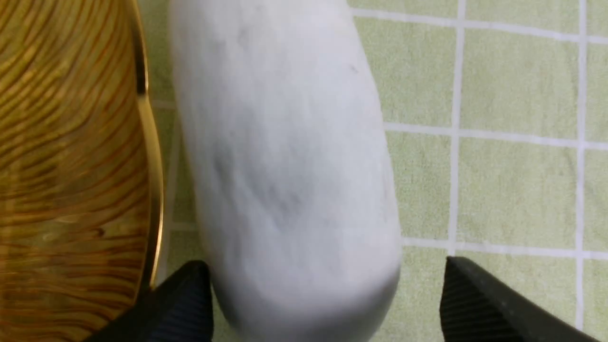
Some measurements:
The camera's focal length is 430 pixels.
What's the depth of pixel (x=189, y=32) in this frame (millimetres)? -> 97 mm
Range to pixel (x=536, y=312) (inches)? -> 3.3 in
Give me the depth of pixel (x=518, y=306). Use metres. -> 0.087 m
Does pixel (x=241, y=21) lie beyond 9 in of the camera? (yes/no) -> no
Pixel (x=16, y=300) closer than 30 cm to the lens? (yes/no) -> yes
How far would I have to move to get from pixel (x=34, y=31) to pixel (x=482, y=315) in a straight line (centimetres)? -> 15.0 cm
